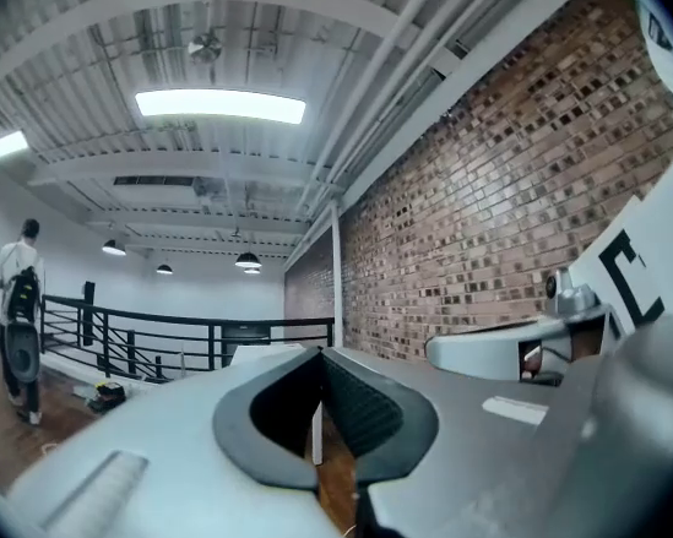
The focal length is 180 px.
Seen from the camera, the long strip light at (220, 104) lies at a depth of 0.8 meters.
Seen from the camera, the surface at (167, 173) lies at a depth of 1.6 meters.
Seen from the camera, the surface at (262, 162) lies at a depth of 2.0 meters.
Seen from the camera, the surface at (373, 147) lies at a depth of 2.0 meters.
Seen from the camera, the surface at (173, 265) lies at a depth of 4.6 meters.
Seen from the camera, the surface at (300, 218) lies at a depth of 4.0 meters.
Measured from the camera, the surface at (440, 131) is 1.0 meters away.
